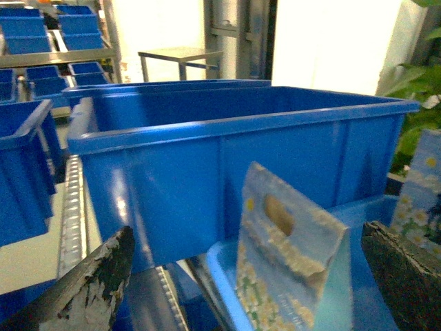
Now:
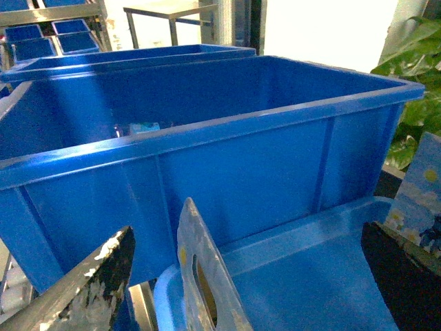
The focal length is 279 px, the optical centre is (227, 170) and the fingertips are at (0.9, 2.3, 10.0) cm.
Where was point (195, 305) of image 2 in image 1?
[265, 234]
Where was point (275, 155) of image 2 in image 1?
[306, 148]
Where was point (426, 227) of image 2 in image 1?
[431, 205]
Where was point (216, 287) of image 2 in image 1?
[292, 202]
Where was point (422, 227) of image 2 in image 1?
[427, 205]
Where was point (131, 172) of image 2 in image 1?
[202, 148]
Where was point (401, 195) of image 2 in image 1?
[408, 182]
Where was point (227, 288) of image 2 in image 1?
[303, 200]
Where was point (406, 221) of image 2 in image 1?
[415, 202]
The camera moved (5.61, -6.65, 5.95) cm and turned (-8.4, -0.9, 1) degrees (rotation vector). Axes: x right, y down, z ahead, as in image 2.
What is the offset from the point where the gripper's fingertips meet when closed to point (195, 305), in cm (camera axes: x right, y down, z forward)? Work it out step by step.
In image 1: (265, 234)
Lens distortion: small
With the camera's turn undone = (265, 234) rotated by (8.4, 0.9, -1) degrees = (269, 191)
Shift in y = 191 − 305 = -114 px
Pixels from centre = 191 − 170 = 21 px
Depth = (focal length × move down − pixels from centre × move ahead) ÷ shift = (279 × (-6.65) − 21 × 5.95) ÷ (-114) = (-1855.35 − 124.95) ÷ (-114) = -1980.3 ÷ (-114) = 17.4 cm
Right of the camera = (x − centre x) × depth ÷ focal length = (195 − 227) × 17.4 ÷ 279 = -2.0 cm
Down from the camera = (y − centre y) × depth ÷ focal length = (305 − 170) × 17.4 ÷ 279 = 8.4 cm
Offset = (right, down, depth) − fingertips = (-2.0, 8.4, 17.4) − (0.9, 2.3, 10.0) = (-2.9, 6.1, 7.4) cm
Between the fingers? no
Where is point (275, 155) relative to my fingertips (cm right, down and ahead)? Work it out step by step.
In image 1: (306, 148)
Lens distortion: small
With the camera's turn undone = (306, 148) rotated by (8.4, 0.9, -1) degrees = (312, 104)
Shift in y = 104 − 155 = -51 px
Pixels from centre = 104 − 170 = -66 px
Depth = (focal length × move down − pixels from centre × move ahead) ÷ shift = (279 × (-6.65) − (-66) × 5.95) ÷ (-51) = (-1855.35 − (-392.7)) ÷ (-51) = -1462.65 ÷ (-51) = 28.7 cm
Right of the camera = (x − centre x) × depth ÷ focal length = (275 − 227) × 28.7 ÷ 279 = 4.9 cm
Down from the camera = (y − centre y) × depth ÷ focal length = (155 − 170) × 28.7 ÷ 279 = -1.5 cm
Offset = (right, down, depth) − fingertips = (4.9, -1.5, 28.7) − (0.9, 2.3, 10.0) = (4.0, -3.8, 18.7) cm
Between the fingers? no
